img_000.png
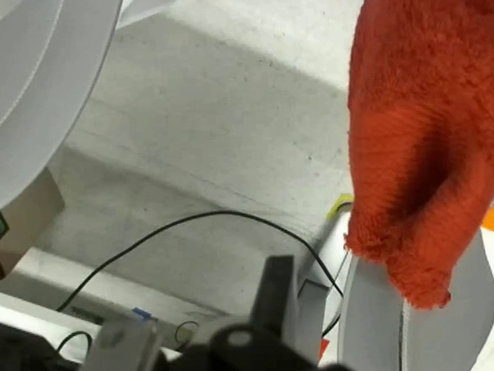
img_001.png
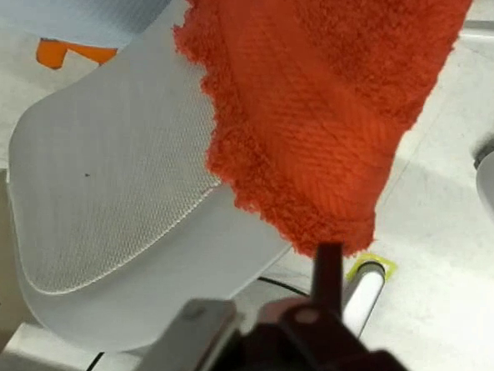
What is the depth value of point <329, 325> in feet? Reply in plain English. The estimated depth of point <329, 325> from the camera is 0.4 feet.
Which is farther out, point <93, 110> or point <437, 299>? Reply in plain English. Looking at point <93, 110> and point <437, 299>, the one further back is point <437, 299>.
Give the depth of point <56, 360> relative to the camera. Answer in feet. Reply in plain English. The estimated depth of point <56, 360> from the camera is 5.1 feet.
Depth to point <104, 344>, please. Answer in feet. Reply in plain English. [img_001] Looking through the camera, point <104, 344> is about 1.1 feet away.
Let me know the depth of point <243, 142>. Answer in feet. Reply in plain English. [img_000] The camera sees point <243, 142> at a depth of 4.7 feet.
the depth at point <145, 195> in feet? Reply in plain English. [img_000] In camera coordinates, point <145, 195> has a depth of 5.1 feet.
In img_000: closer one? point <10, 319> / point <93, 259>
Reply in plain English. Between point <93, 259> and point <10, 319>, the nearer to the camera turns out to be point <10, 319>.
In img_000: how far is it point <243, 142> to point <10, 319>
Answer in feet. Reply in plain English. The real-world distance between point <243, 142> and point <10, 319> is approximately 2.2 feet.
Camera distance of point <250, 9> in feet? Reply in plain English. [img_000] The photo places point <250, 9> at a depth of 4.2 feet.
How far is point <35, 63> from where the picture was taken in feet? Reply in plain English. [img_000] Measured from the camera, point <35, 63> is 1.4 feet away.
